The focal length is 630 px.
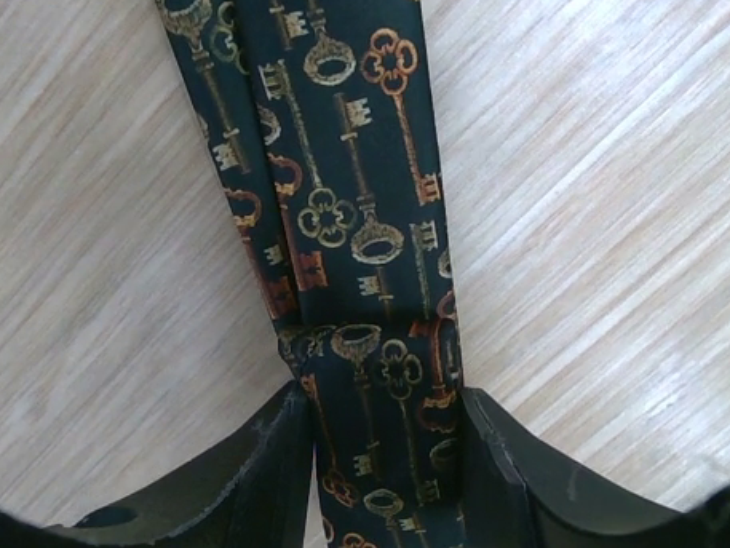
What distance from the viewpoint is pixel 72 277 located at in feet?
0.449

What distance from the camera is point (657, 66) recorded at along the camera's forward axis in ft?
0.427

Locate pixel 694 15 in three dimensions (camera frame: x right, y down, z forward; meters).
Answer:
(0.067, -0.053, 0.127)

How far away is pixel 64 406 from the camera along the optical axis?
148 millimetres

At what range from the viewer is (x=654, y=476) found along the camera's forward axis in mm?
170

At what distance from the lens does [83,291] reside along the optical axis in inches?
5.44

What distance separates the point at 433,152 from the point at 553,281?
0.045 m

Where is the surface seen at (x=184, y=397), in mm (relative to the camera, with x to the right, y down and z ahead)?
(-43, 29, 149)

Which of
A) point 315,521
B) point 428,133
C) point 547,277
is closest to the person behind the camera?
point 428,133

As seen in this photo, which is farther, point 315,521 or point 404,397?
point 315,521

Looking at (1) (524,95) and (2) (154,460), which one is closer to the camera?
(1) (524,95)

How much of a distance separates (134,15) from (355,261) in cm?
6.1

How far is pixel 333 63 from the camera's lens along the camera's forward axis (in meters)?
0.119

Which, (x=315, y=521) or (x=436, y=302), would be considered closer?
(x=436, y=302)

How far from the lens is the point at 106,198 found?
0.432 feet

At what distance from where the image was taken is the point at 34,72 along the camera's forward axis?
0.122 meters

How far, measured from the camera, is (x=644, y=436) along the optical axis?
165 millimetres

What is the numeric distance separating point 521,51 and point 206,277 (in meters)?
0.081

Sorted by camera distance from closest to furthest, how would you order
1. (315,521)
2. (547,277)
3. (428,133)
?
(428,133) < (547,277) < (315,521)

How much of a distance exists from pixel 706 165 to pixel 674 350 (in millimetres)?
47

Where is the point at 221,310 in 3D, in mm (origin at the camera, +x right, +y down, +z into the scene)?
(-32, 8, 142)

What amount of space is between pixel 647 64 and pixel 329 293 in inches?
3.21

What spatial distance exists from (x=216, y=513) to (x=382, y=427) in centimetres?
6.5
